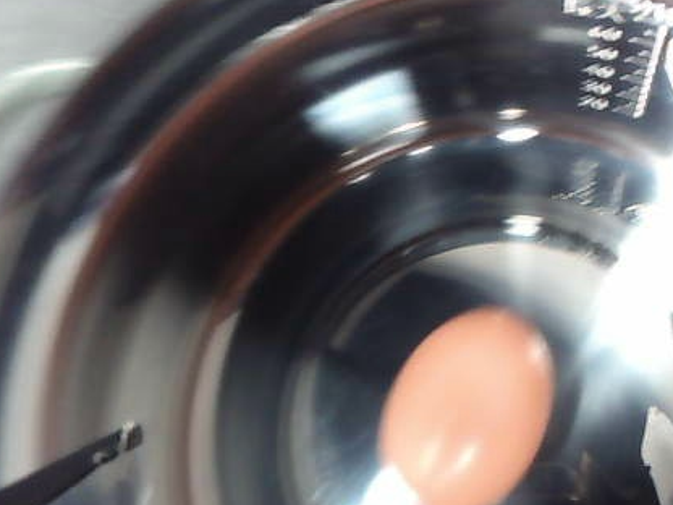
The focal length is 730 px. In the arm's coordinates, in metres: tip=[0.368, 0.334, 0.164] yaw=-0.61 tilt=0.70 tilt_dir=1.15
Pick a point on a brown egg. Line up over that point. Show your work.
Brown egg: pixel (466, 411)
Where the gripper would land: (438, 472)
Offset right in the image ≈ 0.007 m
Offset up in the image ≈ 0.015 m
Image right, in the arm's axes = (cos(yaw), sin(yaw)) = (cos(-0.61), sin(-0.61)) = (0.820, -0.573)
Image up, in the arm's axes = (-sin(yaw), cos(yaw)) = (0.573, 0.820)
Move = offset right × image right + offset up × image up = 0.007 × (0.820, -0.573) + 0.015 × (0.573, 0.820) = (0.014, 0.008) m
New position = tip + move = (0.368, 0.334) + (0.014, 0.008) = (0.382, 0.342) m
Length of the move = √(0.014² + 0.008²) = 0.016 m
Lined up before moving (within 0.02 m)? 0.016 < 0.02, so yes
